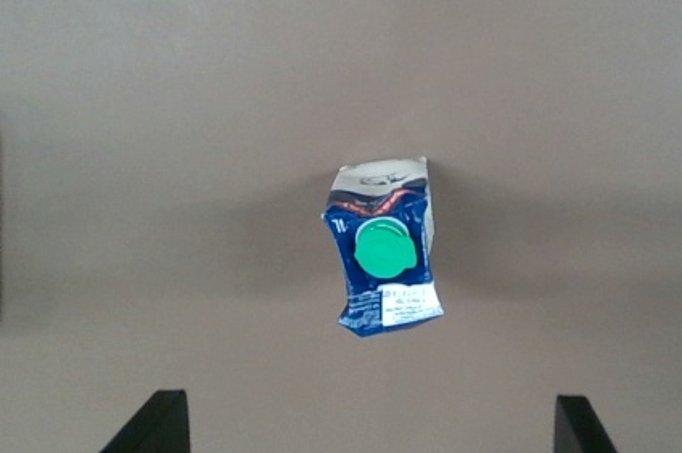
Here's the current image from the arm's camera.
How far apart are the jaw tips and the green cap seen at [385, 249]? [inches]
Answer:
About 7.3 inches.
